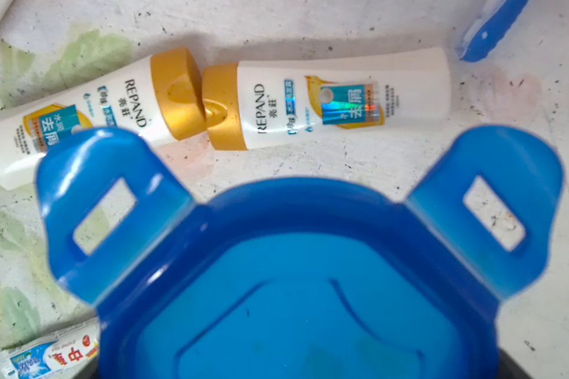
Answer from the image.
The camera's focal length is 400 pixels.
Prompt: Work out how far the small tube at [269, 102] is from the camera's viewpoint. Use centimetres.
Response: Roughly 19.4 centimetres.

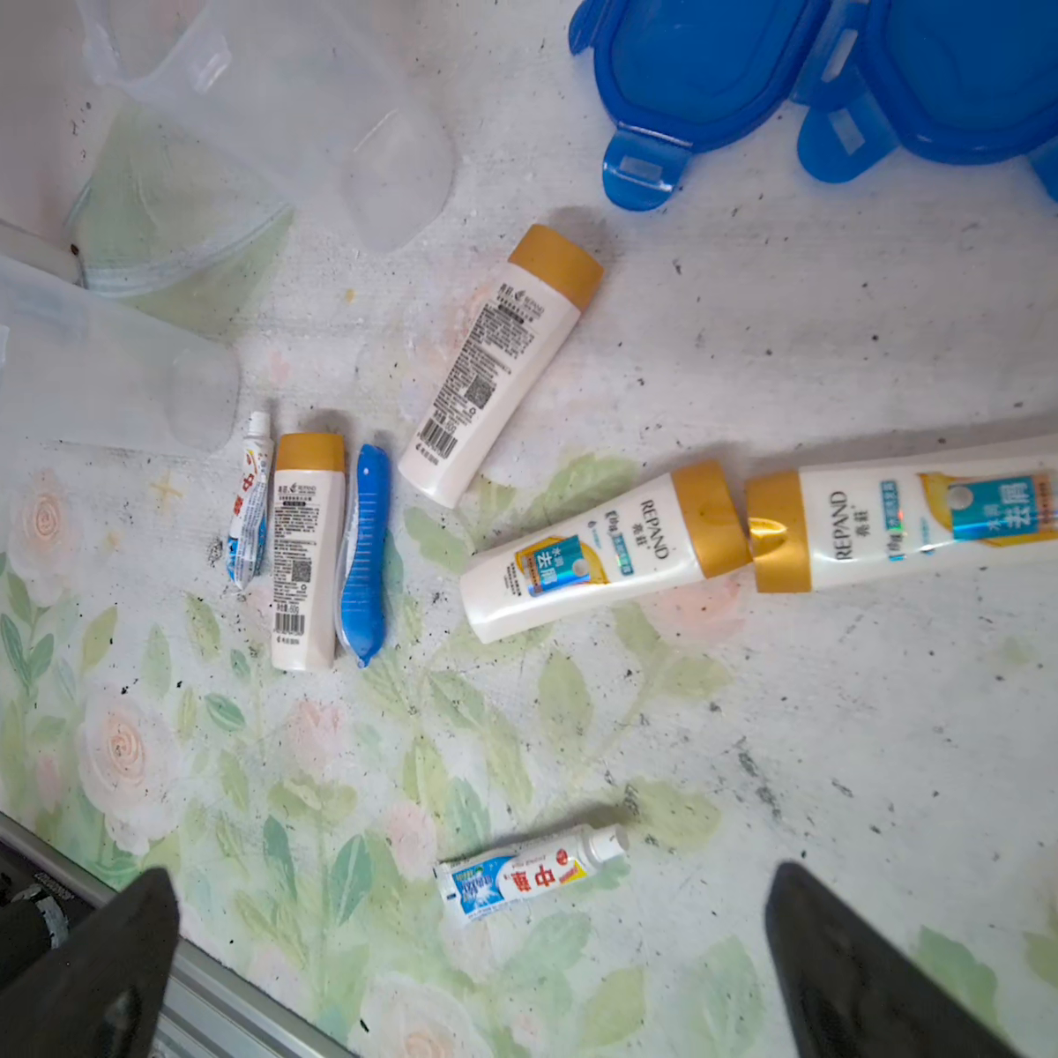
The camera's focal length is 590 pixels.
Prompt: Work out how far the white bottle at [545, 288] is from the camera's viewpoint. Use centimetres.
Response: Roughly 25.2 centimetres.

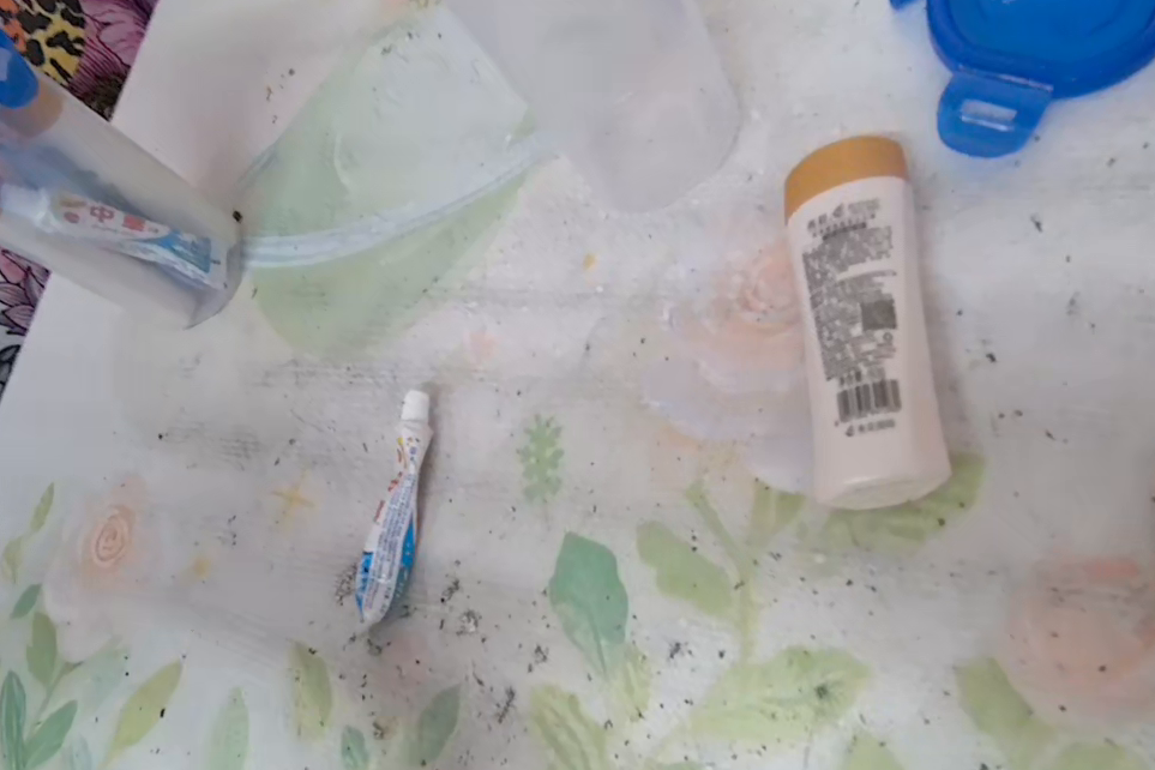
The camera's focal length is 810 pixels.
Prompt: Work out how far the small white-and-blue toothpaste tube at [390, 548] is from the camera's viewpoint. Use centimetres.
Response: Roughly 33.1 centimetres.

